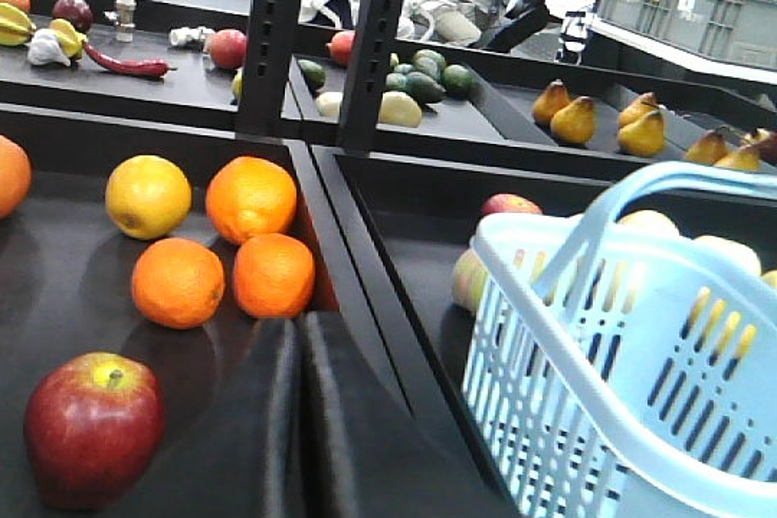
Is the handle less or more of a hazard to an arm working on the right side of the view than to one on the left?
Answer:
more
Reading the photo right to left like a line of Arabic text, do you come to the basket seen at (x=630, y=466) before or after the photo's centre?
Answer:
before
